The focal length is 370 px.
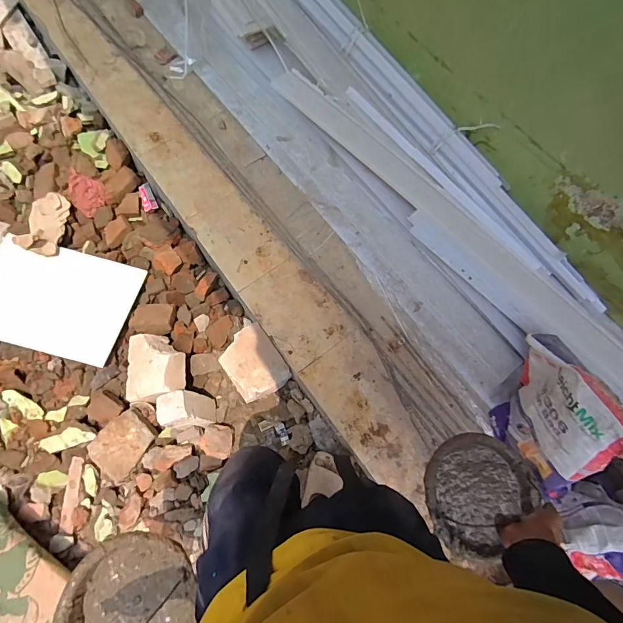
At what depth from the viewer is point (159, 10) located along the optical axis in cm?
191.0

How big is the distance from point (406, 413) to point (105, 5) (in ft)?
8.261

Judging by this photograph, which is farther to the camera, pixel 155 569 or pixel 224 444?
pixel 224 444

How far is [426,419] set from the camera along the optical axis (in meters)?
1.385

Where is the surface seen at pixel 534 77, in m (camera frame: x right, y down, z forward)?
(0.627, -0.658, 1.041)

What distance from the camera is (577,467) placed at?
1.016 meters

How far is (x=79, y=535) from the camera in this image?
4.123ft

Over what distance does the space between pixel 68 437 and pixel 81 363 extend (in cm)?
26.7

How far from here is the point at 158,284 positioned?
154.4 cm

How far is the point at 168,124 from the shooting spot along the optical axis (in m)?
1.730

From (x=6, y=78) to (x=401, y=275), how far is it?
2.228 m

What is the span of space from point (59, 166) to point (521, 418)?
2.177 m

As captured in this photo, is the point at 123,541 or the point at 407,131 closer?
the point at 123,541

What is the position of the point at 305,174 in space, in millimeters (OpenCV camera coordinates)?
(-25, -618, 1666)

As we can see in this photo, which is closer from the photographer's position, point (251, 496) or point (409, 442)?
point (251, 496)

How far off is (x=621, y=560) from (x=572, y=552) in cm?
11.0

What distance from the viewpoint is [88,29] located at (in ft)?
6.202

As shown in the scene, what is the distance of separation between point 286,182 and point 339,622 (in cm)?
162.0

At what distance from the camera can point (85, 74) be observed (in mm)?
1827

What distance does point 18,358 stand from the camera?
1.404 metres

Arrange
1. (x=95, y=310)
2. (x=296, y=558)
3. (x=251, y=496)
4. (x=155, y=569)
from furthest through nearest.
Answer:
(x=95, y=310), (x=155, y=569), (x=251, y=496), (x=296, y=558)

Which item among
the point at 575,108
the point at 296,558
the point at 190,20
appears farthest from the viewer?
the point at 190,20

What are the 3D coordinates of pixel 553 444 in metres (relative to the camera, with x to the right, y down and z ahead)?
(0.678, 0.372, 1.038)
